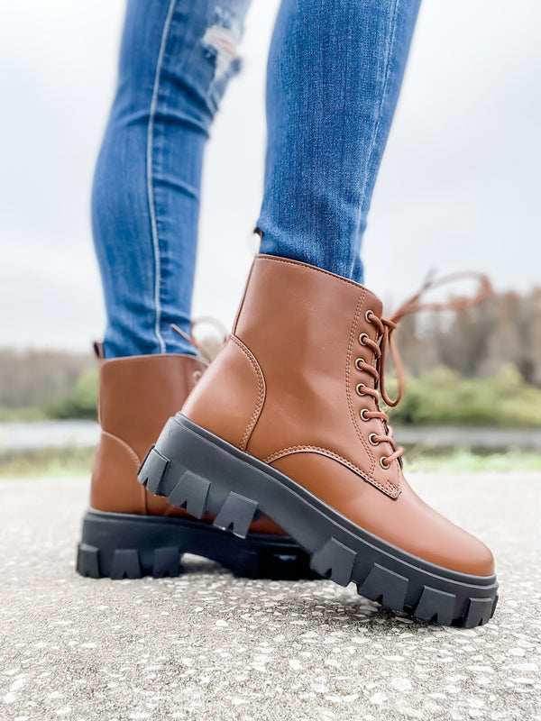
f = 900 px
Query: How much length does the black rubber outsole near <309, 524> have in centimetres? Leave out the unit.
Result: 27
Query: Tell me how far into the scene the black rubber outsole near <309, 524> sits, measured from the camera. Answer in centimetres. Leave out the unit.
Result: 65
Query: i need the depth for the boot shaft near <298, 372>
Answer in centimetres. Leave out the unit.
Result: 67
